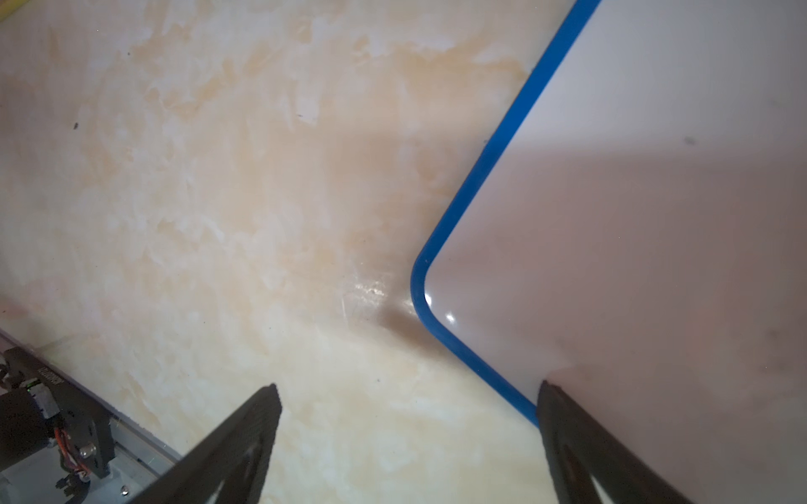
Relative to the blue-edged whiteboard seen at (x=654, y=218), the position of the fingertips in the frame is lower.
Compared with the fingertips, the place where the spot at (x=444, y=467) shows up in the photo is lower.
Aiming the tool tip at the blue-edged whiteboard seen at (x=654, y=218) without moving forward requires 7cm right and 6cm up.
